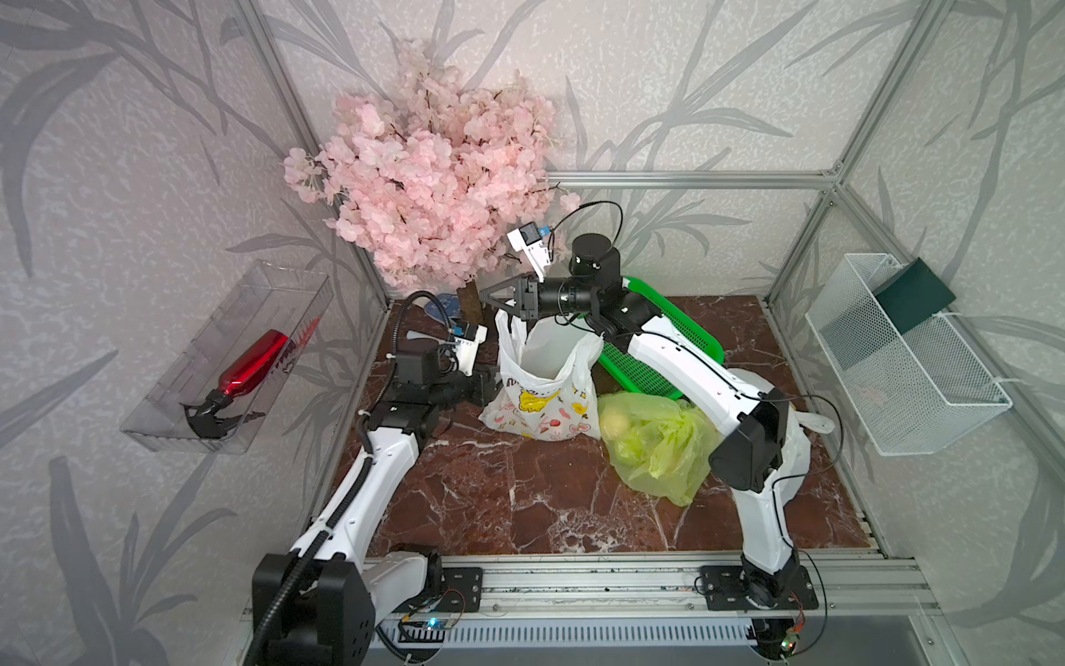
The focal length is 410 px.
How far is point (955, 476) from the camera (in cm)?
70.4
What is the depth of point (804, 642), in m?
0.70
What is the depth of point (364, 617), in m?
0.43
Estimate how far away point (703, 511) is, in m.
0.85
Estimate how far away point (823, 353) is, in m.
0.85
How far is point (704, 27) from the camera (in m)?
0.76
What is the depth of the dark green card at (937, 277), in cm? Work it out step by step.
Edges: (918, 257), (956, 297)
Actual size ≈ 9.5 cm
Size in pixels = √((956 − 918)² + (297 − 257)²) = 55 px
Depth = focal length × actual size / size in pixels = 410 × 9.5 / 55 = 70.8 cm
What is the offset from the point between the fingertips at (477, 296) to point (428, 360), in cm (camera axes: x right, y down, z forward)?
-6.9, 10.2, -3.2
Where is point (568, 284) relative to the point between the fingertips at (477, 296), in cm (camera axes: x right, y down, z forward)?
14.8, -1.6, -2.6
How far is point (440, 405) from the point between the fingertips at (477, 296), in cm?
18.9
